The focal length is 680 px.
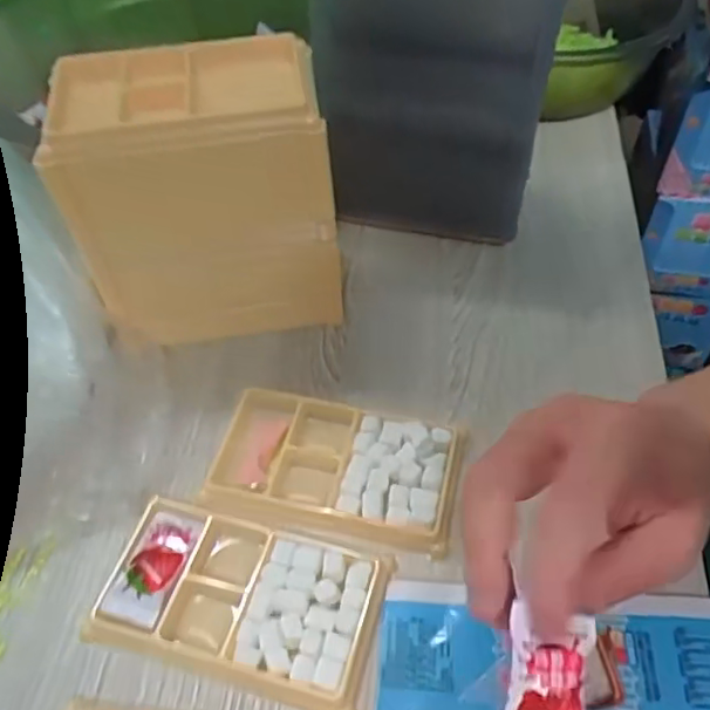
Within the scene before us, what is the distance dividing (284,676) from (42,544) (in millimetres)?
151

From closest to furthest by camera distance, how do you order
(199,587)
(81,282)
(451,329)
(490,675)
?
(490,675)
(199,587)
(81,282)
(451,329)

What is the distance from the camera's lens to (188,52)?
374mm

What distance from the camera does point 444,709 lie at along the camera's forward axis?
298 millimetres

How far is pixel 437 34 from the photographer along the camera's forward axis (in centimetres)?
38.0

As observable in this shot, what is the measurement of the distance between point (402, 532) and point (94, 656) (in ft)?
0.522

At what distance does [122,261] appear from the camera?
0.384 meters

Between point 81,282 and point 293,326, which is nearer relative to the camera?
point 81,282

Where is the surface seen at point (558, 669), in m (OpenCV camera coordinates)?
(0.066, 0.103, 0.223)

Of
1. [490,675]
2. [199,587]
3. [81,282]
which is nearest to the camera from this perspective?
[490,675]

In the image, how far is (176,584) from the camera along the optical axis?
13.16 inches

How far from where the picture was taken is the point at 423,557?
344 mm

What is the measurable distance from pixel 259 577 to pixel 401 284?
0.217 metres

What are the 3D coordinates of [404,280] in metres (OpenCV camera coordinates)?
(0.034, -0.051, 0.465)

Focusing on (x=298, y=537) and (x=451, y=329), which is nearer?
(x=298, y=537)

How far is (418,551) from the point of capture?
0.346m

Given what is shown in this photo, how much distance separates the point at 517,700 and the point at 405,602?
10.6 centimetres

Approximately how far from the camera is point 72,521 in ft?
1.204

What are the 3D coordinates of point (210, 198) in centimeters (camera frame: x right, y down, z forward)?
(-7.7, -8.3, 36.2)

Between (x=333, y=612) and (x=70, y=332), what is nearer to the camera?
(x=333, y=612)

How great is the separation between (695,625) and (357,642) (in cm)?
15.3

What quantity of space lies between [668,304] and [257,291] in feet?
1.953

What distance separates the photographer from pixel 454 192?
18.24 inches
